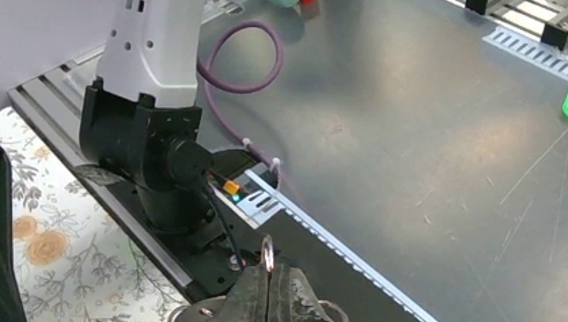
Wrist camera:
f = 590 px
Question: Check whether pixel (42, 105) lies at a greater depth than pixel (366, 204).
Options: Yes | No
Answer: Yes

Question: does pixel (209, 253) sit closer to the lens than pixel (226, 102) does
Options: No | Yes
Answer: Yes

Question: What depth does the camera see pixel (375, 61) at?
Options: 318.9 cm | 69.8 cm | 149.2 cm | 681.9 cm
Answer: 69.8 cm

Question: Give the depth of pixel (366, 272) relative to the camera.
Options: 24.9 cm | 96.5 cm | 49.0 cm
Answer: 49.0 cm

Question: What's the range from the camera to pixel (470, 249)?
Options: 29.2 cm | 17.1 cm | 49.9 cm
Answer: 49.9 cm

